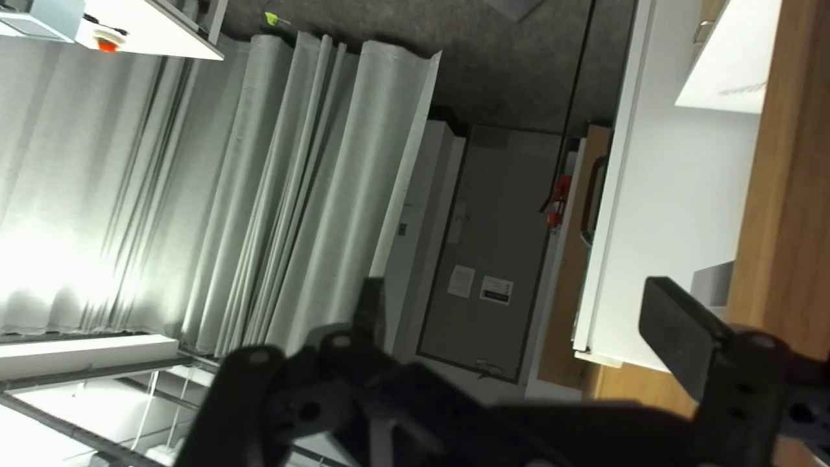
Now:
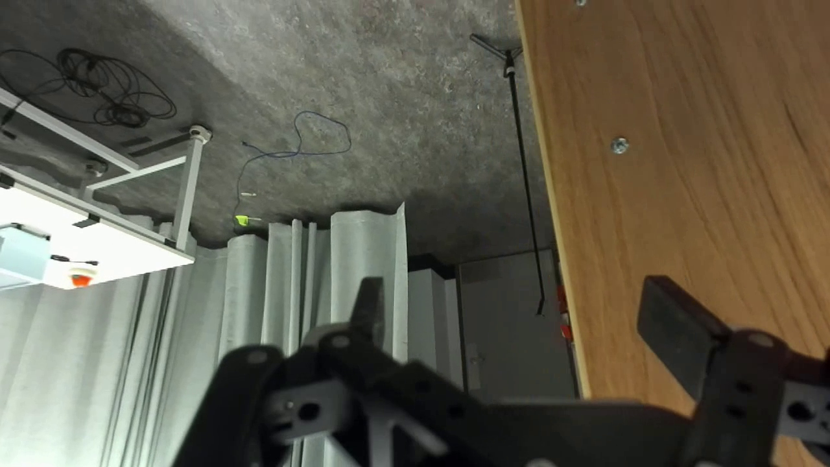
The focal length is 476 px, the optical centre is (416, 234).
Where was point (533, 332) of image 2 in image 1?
[522, 210]
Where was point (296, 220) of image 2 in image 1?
[326, 36]
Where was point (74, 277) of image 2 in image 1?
[100, 41]
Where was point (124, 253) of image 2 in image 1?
[157, 31]
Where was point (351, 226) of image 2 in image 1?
[382, 59]
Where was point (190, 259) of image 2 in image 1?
[220, 56]
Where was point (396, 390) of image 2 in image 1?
on the gripper
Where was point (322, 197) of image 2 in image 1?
[359, 19]
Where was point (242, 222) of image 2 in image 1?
[271, 20]
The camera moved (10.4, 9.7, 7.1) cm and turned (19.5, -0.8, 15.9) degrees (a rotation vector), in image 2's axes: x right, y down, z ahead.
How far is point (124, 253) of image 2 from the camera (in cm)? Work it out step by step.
In image 1: (157, 31)
Lens distortion: small
With the camera's turn undone = (157, 31) rotated by (-19.5, 0.8, -15.9) degrees = (158, 274)
Disparity in x = 158 − 124 = 34 px
Pixels from centre = 158 − 416 = -258 px
Depth = (focal length × move right − pixels from centre × move ahead) / disparity = (476 × 10.4 − (-258) × 7.1) / 34 = (4950.4 − (-1831.8)) / 34 = 6782.2 / 34 = 199.5 cm
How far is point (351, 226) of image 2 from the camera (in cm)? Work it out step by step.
In image 1: (382, 59)
Lens distortion: small
With the camera's turn undone = (382, 59) rotated by (-19.5, 0.8, -15.9) degrees = (368, 240)
Disparity in x = 368 − 351 = 17 px
Pixels from centre = 368 − 416 = -48 px
Depth = (focal length × move right − pixels from centre × move ahead) / disparity = (476 × 10.4 − (-48) × 7.1) / 17 = (4950.4 − (-340.8)) / 17 = 5291.2 / 17 = 311.2 cm
